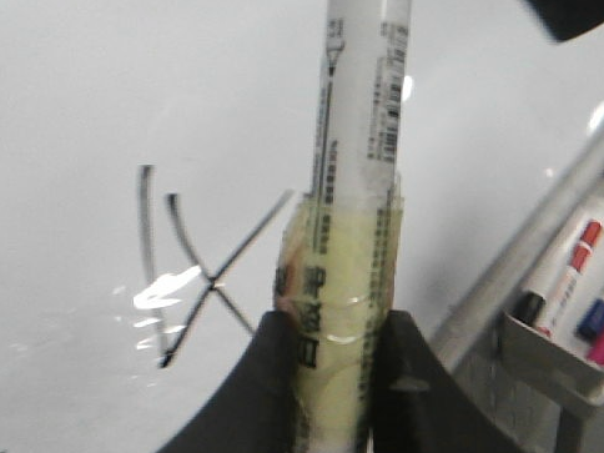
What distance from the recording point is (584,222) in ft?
1.843

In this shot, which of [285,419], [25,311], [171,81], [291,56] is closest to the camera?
[285,419]

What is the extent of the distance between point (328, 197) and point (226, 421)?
1.49 inches

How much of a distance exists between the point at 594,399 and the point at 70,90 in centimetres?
43.4

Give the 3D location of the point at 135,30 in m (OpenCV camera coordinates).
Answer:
(-0.069, -0.082, 0.257)

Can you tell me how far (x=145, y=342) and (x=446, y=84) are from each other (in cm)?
21.1

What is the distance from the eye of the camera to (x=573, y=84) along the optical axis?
394mm

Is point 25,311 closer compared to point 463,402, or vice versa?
point 463,402

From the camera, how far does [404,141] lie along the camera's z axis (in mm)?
316

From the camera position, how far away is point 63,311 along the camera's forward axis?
0.226 metres

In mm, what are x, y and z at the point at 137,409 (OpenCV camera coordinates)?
(-58, 65, 231)

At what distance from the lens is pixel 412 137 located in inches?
12.54

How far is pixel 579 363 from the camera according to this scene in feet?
1.516

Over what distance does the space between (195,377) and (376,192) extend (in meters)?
0.165

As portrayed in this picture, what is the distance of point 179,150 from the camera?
0.841ft

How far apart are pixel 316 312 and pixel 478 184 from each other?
25.6 centimetres

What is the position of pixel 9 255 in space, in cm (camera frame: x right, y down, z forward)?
(-10.0, 0.9, 22.1)

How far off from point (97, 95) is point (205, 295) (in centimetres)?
8.9

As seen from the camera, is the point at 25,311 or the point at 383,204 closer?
the point at 383,204

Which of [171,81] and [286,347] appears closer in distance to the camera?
[286,347]

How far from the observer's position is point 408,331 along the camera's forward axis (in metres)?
0.105

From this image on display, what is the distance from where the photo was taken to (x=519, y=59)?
37.3 centimetres

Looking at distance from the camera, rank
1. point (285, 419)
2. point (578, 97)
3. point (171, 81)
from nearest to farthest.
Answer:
point (285, 419), point (171, 81), point (578, 97)
